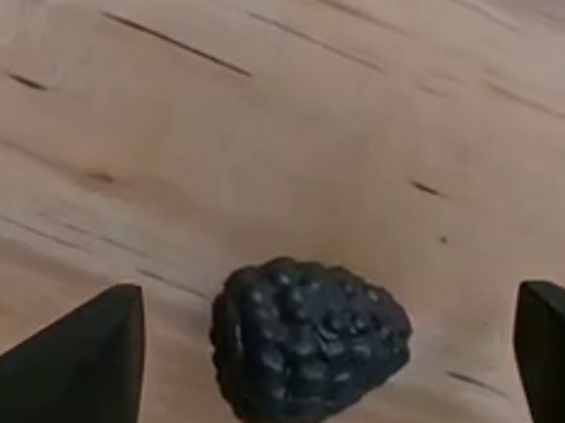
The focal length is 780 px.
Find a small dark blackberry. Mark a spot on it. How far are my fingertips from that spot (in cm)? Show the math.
Where the fingertips would meet: pixel (340, 314), depth ≈ 10.9 cm
Small dark blackberry: pixel (311, 328), depth ≈ 10.1 cm
Forward = object depth - fingertip depth = 10.1 - 10.9 = -0.8 cm
Right of the fingertips ≈ -0.5 cm
Down from the fingertips ≈ 0.0 cm
Distance = √(forward² + right² + down²) = √((-0.8)² + (-0.5)² + 0.0²) = 0.9 cm
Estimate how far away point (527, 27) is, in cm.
10.1
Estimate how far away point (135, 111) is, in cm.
10.8
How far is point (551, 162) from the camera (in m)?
0.108
